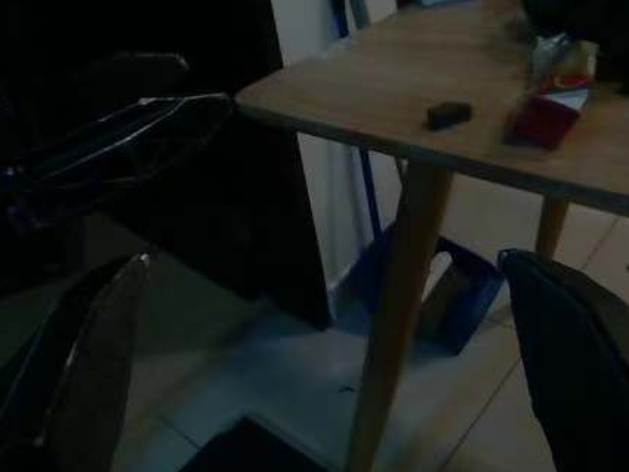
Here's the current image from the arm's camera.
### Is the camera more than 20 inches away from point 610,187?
no

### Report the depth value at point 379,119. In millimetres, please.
about 464 millimetres

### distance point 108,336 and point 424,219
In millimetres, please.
about 545 millimetres

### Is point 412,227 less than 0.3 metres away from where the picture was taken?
no

